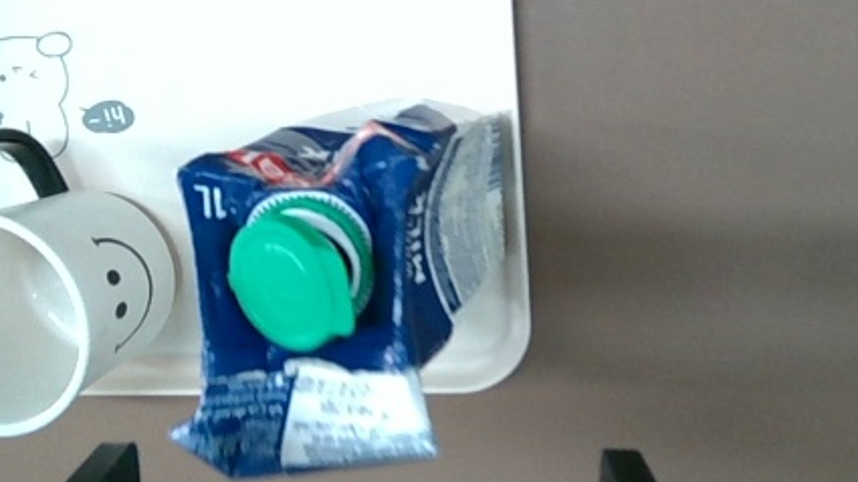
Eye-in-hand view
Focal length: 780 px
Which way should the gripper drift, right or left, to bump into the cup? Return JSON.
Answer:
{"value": "left"}
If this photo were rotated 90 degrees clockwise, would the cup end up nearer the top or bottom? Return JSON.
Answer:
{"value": "top"}
